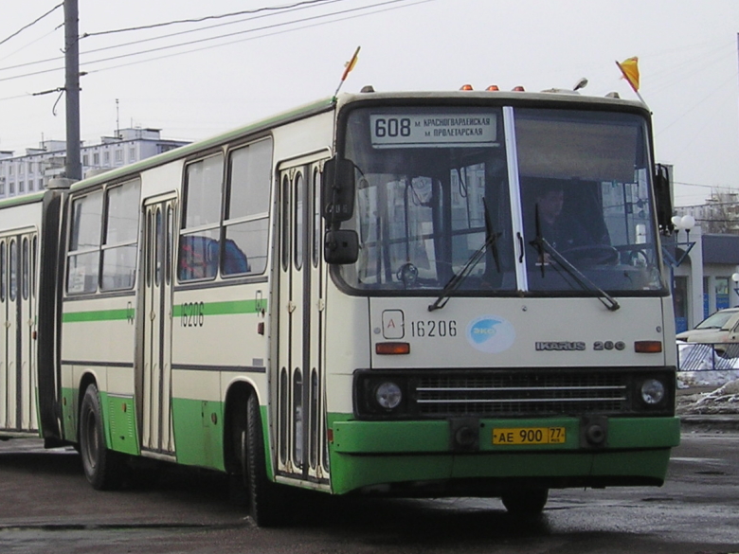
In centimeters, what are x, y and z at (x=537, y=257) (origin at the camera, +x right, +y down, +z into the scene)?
(110, -13, 1061)

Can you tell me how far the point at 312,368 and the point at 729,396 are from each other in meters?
18.3

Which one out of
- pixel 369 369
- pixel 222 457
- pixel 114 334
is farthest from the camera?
pixel 114 334

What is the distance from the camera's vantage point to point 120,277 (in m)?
15.1

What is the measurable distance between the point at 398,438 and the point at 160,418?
4261mm

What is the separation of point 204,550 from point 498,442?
2035mm

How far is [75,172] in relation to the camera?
23.1 meters

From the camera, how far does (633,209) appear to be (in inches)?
430

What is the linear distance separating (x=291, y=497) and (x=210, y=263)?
85.4 inches

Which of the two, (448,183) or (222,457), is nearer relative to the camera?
(448,183)

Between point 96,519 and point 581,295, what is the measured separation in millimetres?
4646

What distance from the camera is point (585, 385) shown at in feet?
34.8

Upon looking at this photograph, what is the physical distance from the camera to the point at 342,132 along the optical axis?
10.6 metres

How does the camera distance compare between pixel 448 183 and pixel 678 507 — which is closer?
pixel 448 183

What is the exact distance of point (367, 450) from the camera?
10.1 m

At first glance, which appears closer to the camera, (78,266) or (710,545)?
(710,545)

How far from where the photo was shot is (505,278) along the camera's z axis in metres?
10.5

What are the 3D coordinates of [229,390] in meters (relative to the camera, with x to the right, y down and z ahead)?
(-1.07, 0.87, 12.31)

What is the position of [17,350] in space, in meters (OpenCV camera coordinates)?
(-3.98, 0.84, 17.99)

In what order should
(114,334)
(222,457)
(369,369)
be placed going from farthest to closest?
(114,334), (222,457), (369,369)

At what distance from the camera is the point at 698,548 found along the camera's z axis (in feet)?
33.3

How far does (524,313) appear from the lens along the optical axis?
34.3 ft

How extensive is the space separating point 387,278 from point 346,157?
85cm
